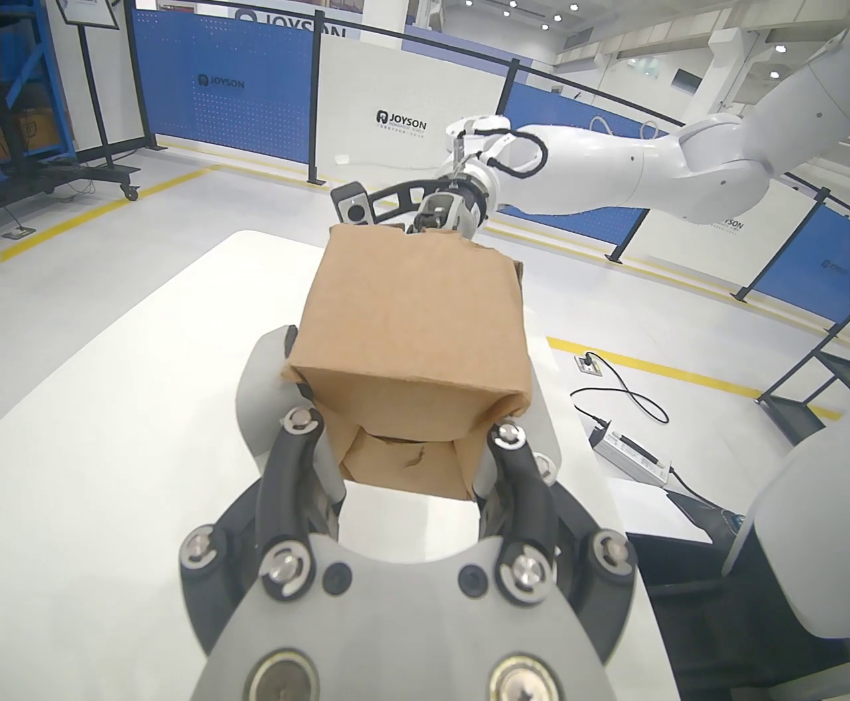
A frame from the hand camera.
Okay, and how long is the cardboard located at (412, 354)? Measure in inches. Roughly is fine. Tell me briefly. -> Somewhere around 4 inches.
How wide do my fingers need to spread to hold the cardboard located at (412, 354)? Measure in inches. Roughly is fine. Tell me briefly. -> Somewhere near 3 inches.
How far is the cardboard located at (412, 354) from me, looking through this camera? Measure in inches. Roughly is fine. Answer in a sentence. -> The camera is 4 inches from the cardboard located at (412, 354).
